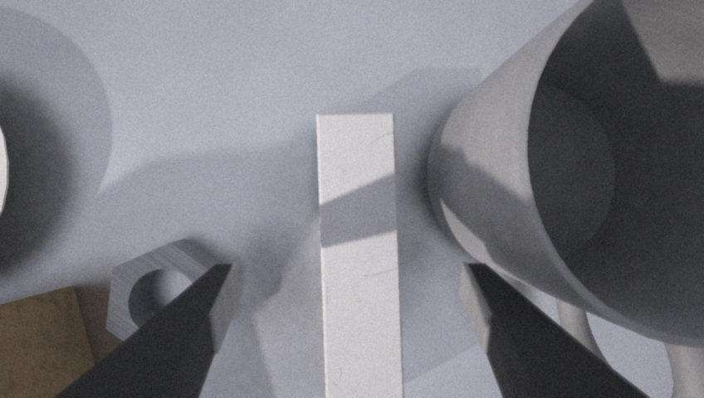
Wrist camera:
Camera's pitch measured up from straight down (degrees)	4
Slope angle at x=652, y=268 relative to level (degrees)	88
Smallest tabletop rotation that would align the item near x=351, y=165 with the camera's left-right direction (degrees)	88
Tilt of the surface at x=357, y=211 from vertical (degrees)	90
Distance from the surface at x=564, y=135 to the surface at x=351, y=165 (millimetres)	99
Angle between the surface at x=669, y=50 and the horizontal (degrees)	88
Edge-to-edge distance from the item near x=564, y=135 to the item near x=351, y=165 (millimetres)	17
